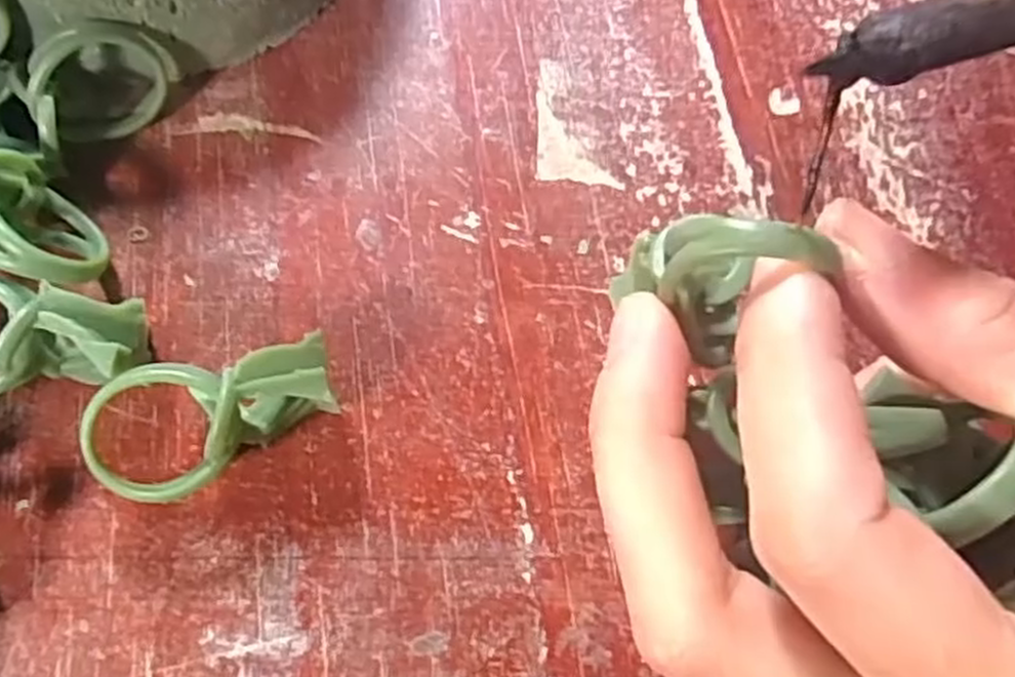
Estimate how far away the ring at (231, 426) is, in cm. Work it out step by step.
Endpoints: (80, 452), (334, 393)
Physical size ≈ 4.6 cm
Apparent size = √((334 - 80)² + (452 - 393)²) = 261 px
Focal length ≈ 820 px
Depth = focal length · physical size / apparent size = 820 · 4.6 / 261 = 14.5 cm
